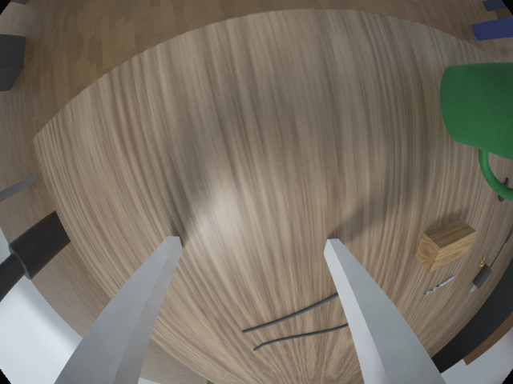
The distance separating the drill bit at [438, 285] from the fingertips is 10.7 inches.
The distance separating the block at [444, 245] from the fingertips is 6.3 inches.
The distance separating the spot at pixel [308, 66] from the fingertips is 4.5 inches.
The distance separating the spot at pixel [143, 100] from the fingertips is 4.5 inches.
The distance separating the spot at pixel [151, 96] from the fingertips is 4.5 inches.
